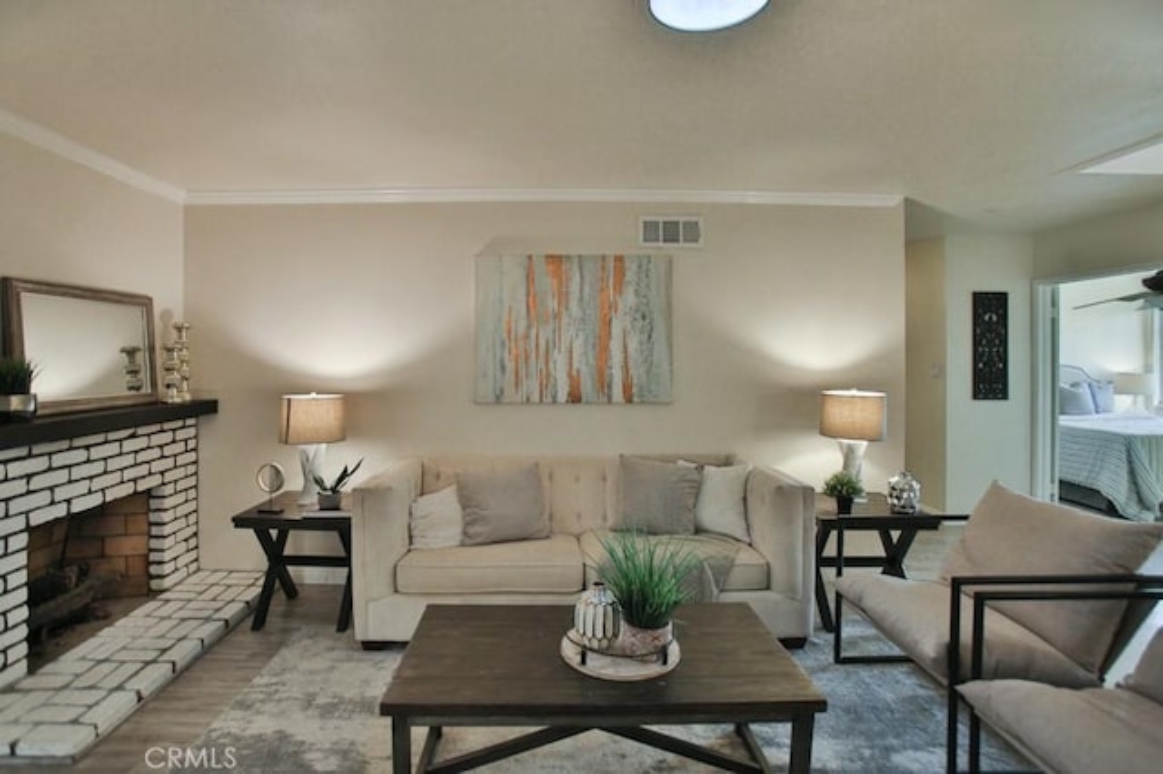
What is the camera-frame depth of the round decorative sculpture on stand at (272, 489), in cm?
334.2
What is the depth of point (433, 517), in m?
3.117
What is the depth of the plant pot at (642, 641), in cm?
185.7
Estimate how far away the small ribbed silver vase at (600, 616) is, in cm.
186.0
